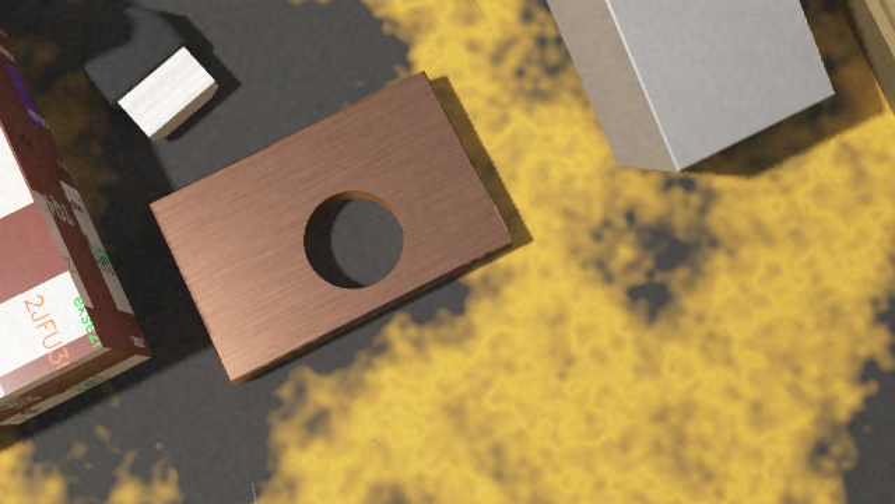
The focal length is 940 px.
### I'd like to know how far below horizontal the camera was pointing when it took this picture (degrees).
80

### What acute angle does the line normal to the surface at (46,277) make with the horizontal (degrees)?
90

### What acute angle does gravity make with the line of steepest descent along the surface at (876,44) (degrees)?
0

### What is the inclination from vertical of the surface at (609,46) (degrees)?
0

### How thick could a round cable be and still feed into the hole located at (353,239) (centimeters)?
2.7

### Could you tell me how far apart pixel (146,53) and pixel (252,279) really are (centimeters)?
6.9

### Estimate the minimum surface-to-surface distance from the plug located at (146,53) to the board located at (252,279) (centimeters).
1.7

